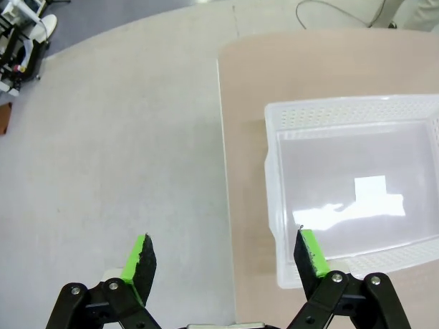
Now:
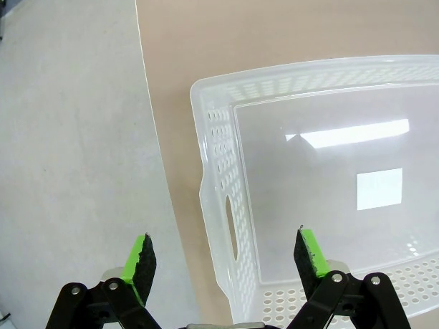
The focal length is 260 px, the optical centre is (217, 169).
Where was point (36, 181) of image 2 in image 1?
[48, 221]
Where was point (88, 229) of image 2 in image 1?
[91, 276]
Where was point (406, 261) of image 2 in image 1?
[396, 246]
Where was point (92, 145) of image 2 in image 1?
[112, 197]
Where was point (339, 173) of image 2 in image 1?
[343, 177]
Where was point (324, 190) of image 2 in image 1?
[333, 188]
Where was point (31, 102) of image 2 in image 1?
[58, 146]
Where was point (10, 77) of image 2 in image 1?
[41, 118]
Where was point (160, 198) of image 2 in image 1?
[169, 256]
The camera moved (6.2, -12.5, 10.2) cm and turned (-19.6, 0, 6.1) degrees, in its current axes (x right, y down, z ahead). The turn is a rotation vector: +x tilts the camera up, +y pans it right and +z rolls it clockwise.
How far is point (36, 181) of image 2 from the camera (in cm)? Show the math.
In image 1: (48, 221)
Lens distortion: too large to triangulate
Depth ≈ 140.1 cm
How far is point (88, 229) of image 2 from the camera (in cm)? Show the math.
In image 1: (91, 276)
Lens distortion: too large to triangulate
Depth ≈ 138.2 cm
